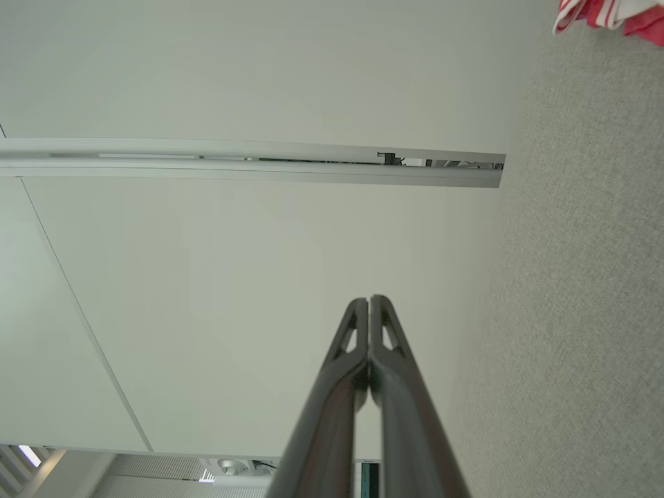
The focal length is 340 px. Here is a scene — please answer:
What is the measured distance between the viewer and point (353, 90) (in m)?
0.635

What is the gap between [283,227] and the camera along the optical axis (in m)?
0.763

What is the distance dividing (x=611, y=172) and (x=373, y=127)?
51.7cm

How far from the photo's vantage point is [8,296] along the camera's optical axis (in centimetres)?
92.0

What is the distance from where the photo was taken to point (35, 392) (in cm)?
107.9

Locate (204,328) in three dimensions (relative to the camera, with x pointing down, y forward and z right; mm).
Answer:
(208, 909, -332)

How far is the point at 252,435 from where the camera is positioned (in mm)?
1073

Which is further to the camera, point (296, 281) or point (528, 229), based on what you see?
point (296, 281)

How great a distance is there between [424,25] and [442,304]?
1.835ft

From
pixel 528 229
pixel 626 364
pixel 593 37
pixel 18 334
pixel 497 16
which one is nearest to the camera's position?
pixel 626 364

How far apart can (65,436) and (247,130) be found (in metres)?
1.240

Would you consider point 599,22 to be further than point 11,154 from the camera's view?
No

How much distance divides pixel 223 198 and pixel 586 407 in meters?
0.711

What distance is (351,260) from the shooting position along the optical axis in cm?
77.8

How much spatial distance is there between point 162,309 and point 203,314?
0.345 feet

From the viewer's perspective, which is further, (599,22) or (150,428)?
(150,428)

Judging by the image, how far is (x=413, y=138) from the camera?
65.7cm

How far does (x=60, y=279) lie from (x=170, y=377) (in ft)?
1.221

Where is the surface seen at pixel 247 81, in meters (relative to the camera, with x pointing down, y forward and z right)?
(-0.300, 0.653, -0.152)

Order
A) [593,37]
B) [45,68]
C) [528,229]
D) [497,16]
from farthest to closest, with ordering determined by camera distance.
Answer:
[45,68] > [497,16] > [528,229] > [593,37]

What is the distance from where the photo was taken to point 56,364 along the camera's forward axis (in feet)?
3.324

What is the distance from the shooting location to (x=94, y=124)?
71.9cm

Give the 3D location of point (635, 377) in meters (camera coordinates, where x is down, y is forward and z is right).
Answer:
(0.065, 0.151, 0.153)
